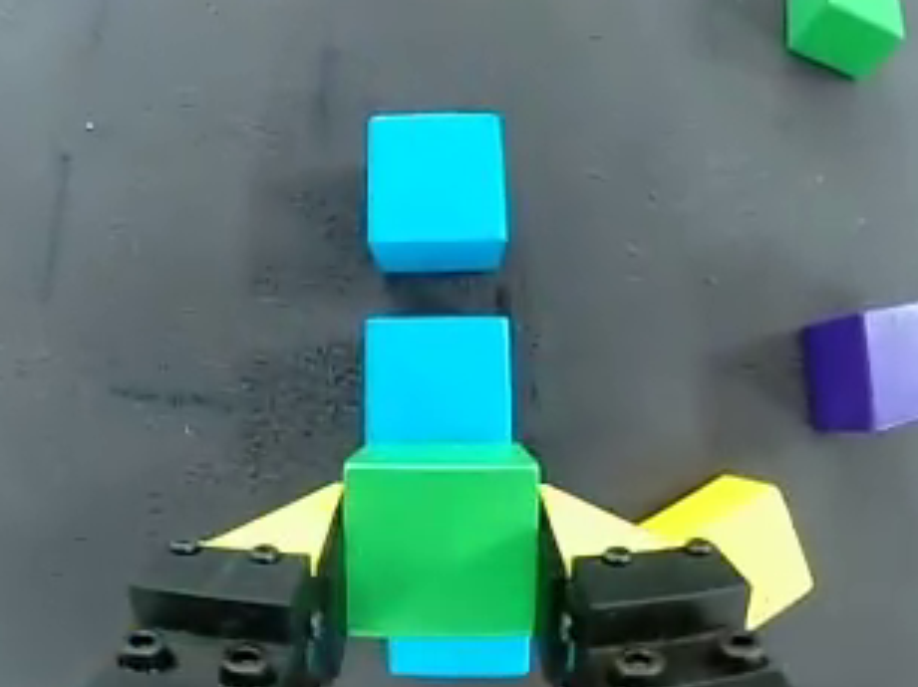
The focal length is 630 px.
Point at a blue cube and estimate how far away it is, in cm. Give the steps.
Position in the image: (441, 195)
Edge pixels: (369, 194), (506, 194)
Size in the image = 506 - 369 = 137 px
True size ≈ 3.0 cm
Depth = focal length · true size / size in the image = 630 · 3.0 / 137 = 13.8 cm
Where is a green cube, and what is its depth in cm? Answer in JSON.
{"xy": [844, 1], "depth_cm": 15.1}
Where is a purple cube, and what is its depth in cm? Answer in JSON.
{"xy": [877, 374], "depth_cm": 12.6}
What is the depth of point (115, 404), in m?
0.15
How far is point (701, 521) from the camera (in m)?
0.12
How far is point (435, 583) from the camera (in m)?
0.09
